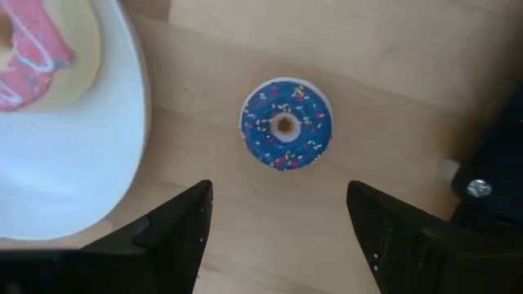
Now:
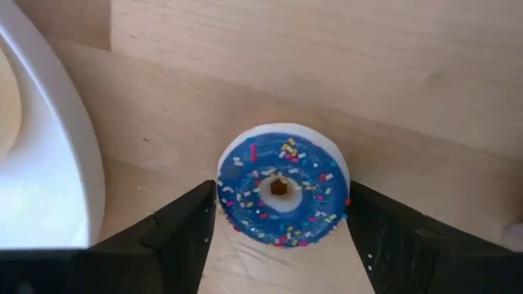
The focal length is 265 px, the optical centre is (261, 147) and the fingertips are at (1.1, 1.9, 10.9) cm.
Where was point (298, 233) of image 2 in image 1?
[293, 155]
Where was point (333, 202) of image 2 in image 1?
[321, 134]
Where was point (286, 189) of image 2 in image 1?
[289, 126]
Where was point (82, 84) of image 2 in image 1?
[147, 49]
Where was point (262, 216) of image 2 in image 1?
[270, 141]
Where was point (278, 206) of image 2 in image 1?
[281, 137]
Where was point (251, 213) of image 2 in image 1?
[263, 137]
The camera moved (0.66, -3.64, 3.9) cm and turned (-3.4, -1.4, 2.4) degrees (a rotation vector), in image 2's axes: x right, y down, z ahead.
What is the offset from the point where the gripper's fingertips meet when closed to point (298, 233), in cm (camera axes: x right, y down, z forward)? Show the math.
Match in image 1: (293, 155)
Lens distortion: small
Without the rotation = (293, 155) rotated by (3.4, 1.4, -2.4) degrees = (300, 138)
Disparity in y = 138 - 233 = -95 px
Pixels from centre = 138 - 147 = -9 px
Depth = (focal length * move down - pixels from centre * move ahead) / disparity = (265 * (-3.64) - (-9) * 3.9) / (-95) = (-964.6 - (-35.1)) / (-95) = -929.5 / (-95) = 9.8 cm
Right of the camera = (x - centre x) * depth / focal length = (298 - 261) * 9.8 / 265 = 1.4 cm
Down from the camera = (y - centre y) * depth / focal length = (233 - 147) * 9.8 / 265 = 3.2 cm
From the fingertips = (right, down, depth) - fingertips = (1.4, 3.2, 9.8) - (1.1, 1.9, 10.9) = (0.3, 1.3, -1.1) cm
Between the fingers? yes
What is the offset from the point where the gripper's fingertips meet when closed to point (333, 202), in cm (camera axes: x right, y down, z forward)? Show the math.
Match in image 1: (321, 134)
Lens distortion: small
Without the rotation = (321, 134) rotated by (3.4, 1.4, -2.4) degrees = (327, 115)
Disparity in y = 115 - 202 = -87 px
Pixels from centre = 115 - 147 = -32 px
Depth = (focal length * move down - pixels from centre * move ahead) / disparity = (265 * (-3.64) - (-32) * 3.9) / (-87) = (-964.6 - (-124.8)) / (-87) = -839.8 / (-87) = 9.7 cm
Right of the camera = (x - centre x) * depth / focal length = (333 - 261) * 9.7 / 265 = 2.6 cm
Down from the camera = (y - centre y) * depth / focal length = (202 - 147) * 9.7 / 265 = 2.0 cm
From the fingertips = (right, down, depth) - fingertips = (2.6, 2.0, 9.7) - (1.1, 1.9, 10.9) = (1.5, 0.1, -1.2) cm
Between the fingers? yes
